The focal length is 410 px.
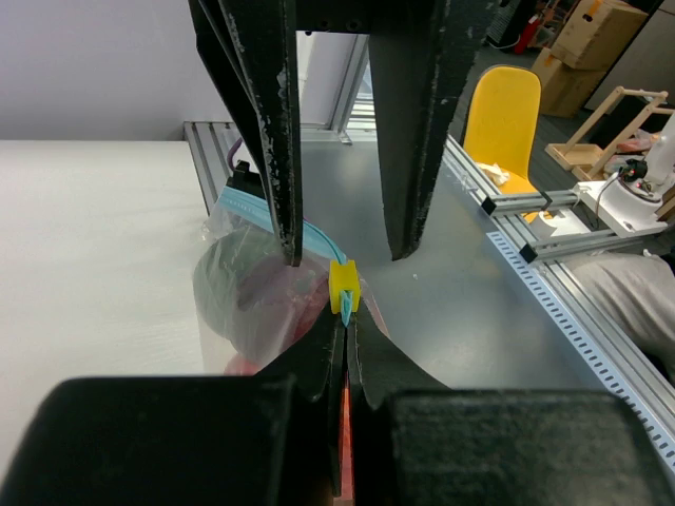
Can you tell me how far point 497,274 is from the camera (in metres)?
0.687

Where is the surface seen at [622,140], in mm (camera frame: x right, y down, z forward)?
(1903, -768, 2770)

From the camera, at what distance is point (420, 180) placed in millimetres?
105

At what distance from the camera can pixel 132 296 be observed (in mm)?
475

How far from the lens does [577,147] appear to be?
10.328 ft

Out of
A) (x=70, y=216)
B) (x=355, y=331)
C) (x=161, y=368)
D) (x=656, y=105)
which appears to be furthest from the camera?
(x=656, y=105)

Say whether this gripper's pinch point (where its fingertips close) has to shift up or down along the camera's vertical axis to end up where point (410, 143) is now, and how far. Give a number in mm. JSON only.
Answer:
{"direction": "up", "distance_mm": 47}

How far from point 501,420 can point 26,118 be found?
77.8 centimetres

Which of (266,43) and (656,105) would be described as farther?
(656,105)

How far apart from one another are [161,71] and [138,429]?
731 millimetres

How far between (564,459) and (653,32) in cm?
449.9

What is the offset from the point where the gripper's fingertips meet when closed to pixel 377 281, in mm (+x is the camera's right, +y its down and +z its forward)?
(48, 22, 448)

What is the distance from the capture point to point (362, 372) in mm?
80

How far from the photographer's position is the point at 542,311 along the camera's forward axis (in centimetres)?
65.6

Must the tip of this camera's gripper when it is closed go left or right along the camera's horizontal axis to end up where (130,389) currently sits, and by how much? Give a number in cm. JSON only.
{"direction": "left", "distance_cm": 1.9}

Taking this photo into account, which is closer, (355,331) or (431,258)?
(355,331)

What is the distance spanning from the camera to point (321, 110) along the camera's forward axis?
81.0 cm

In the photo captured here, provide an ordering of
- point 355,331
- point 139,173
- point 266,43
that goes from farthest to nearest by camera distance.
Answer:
point 139,173, point 355,331, point 266,43

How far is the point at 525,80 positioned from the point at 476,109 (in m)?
0.250

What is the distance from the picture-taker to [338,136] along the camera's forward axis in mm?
832

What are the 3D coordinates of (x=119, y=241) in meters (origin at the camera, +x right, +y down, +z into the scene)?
(-0.284, -0.015, 0.521)

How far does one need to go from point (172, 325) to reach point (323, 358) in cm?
42.6

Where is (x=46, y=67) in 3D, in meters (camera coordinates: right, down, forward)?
(-0.415, -0.261, 0.572)

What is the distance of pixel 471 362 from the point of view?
0.549m

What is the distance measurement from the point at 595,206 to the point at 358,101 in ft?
1.873

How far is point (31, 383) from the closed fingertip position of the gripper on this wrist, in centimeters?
39.4

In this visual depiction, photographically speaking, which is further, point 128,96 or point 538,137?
point 538,137
